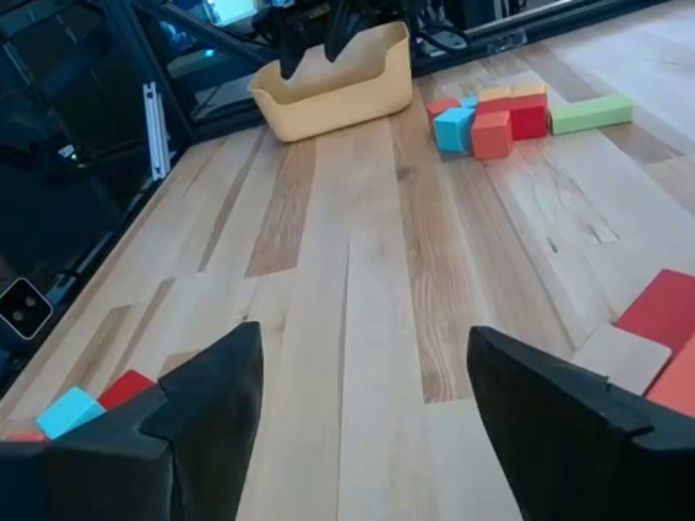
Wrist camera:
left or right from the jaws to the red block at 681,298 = right
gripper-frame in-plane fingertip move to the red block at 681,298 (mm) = right 162, down 39
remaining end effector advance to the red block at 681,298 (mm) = 109
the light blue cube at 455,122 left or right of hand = right
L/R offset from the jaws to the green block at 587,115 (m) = right 0.22
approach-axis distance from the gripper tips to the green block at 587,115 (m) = 0.33
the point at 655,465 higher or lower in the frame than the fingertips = lower
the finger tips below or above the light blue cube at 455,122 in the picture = below
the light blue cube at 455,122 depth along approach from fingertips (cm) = 36
